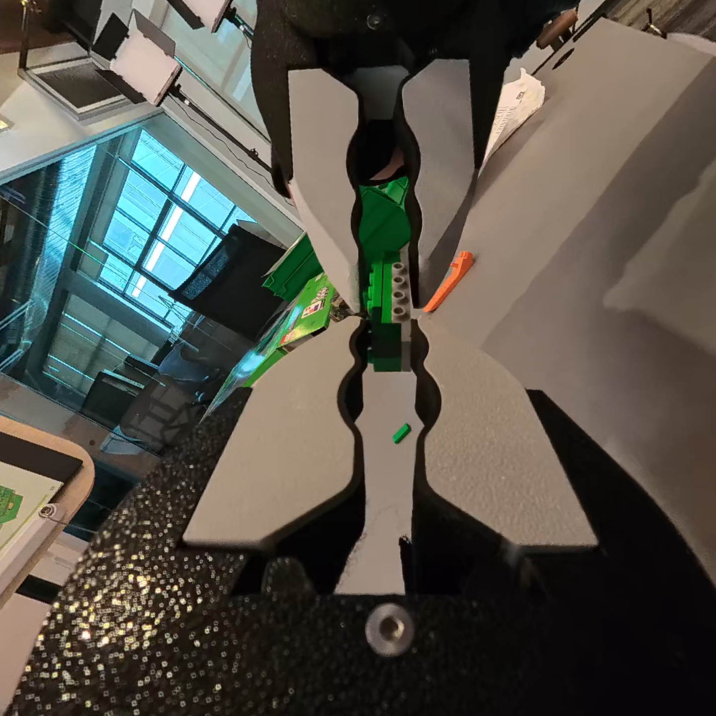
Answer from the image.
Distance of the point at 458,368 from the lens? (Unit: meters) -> About 0.10 m.
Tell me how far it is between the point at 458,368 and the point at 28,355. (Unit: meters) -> About 6.50 m.
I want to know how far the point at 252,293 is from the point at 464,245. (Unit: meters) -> About 1.23 m.
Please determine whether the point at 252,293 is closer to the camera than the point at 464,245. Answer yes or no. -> No.
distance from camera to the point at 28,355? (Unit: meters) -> About 5.22 m.
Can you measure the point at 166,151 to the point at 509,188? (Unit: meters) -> About 5.23 m.
